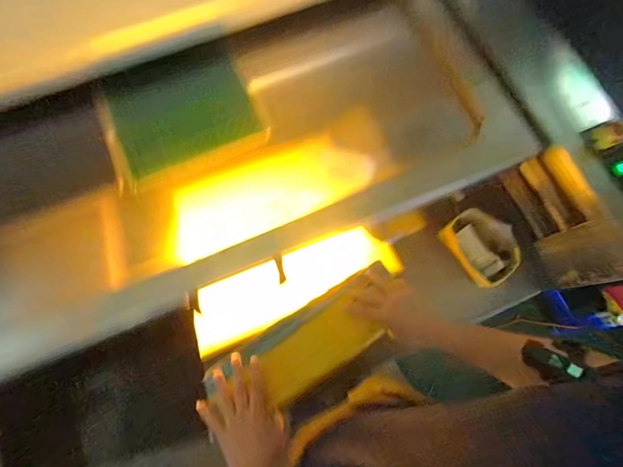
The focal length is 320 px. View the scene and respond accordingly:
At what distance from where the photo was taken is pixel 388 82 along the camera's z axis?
2.886 feet

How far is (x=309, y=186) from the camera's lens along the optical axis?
3.407ft

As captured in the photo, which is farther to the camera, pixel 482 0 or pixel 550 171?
pixel 482 0

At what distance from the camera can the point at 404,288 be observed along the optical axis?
24.61 inches

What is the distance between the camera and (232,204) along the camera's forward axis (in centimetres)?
103.7

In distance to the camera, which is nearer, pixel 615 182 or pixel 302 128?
pixel 615 182

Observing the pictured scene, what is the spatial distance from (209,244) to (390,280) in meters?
0.638

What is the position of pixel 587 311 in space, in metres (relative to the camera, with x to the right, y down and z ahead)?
(1.108, 0.313, 1.308)

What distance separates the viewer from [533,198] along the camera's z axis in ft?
2.669

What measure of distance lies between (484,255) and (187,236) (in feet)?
2.845

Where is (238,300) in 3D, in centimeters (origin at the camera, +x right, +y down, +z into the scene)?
(-23.7, 21.7, 104.3)

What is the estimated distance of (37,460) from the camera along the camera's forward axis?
0.845 m

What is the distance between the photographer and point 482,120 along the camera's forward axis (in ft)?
2.642

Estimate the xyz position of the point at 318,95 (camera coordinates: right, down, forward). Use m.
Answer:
(0.018, -0.400, 0.936)

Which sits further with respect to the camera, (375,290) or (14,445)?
(14,445)

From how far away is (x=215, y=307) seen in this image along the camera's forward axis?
1030 mm

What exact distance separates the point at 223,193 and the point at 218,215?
0.073 metres

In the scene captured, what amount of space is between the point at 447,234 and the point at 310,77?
57.6 cm

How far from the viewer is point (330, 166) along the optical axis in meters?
1.017

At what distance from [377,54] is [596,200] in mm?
595

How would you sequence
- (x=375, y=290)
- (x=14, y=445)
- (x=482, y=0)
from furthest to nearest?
(x=482, y=0) > (x=14, y=445) > (x=375, y=290)

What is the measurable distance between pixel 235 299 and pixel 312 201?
0.404 metres

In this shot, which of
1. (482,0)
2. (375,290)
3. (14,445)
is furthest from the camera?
(482,0)
